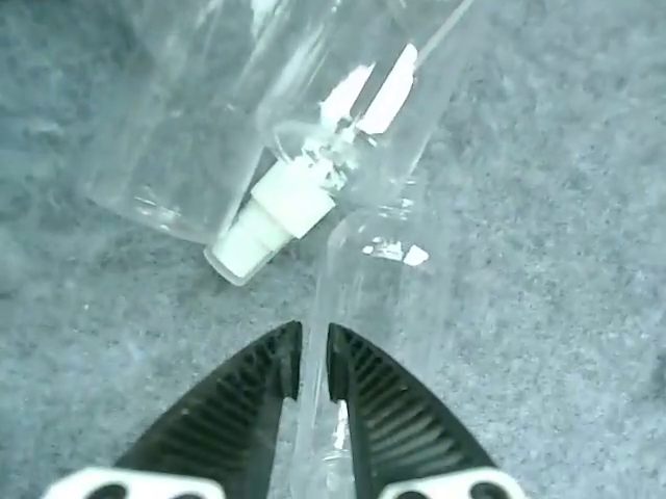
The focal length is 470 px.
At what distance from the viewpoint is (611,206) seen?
178 millimetres

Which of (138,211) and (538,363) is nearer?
(138,211)

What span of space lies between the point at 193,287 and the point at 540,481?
0.154 m

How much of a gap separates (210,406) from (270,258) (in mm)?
64

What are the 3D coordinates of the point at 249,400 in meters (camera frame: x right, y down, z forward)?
(-0.019, 0.030, 0.095)

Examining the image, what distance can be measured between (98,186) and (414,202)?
10.0 centimetres

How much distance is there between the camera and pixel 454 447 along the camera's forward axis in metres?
0.084

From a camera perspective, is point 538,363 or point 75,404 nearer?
point 75,404

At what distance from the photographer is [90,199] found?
0.142 meters

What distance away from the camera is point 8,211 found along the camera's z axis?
0.137 m

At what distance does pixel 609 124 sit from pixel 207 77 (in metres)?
0.144

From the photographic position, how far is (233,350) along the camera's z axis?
157 millimetres

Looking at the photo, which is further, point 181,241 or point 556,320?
point 556,320

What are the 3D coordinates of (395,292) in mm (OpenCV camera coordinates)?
(18, 15, 165)

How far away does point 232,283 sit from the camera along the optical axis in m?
0.153

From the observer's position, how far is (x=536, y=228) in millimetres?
173

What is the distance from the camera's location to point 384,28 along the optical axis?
0.505ft

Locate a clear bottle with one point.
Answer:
(380, 282)
